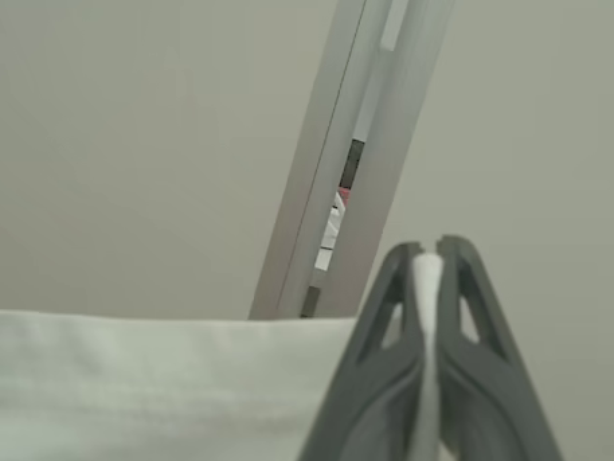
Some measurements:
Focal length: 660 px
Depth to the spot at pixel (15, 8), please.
20.9 inches
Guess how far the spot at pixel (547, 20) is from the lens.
18.2 inches
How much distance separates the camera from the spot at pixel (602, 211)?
18.6 inches
